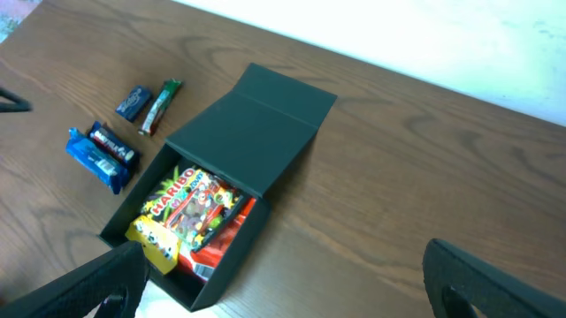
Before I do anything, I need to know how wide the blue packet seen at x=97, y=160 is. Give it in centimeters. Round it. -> The blue packet seen at x=97, y=160: about 4 centimeters.
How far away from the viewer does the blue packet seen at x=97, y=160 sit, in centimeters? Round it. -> It's 55 centimeters away.
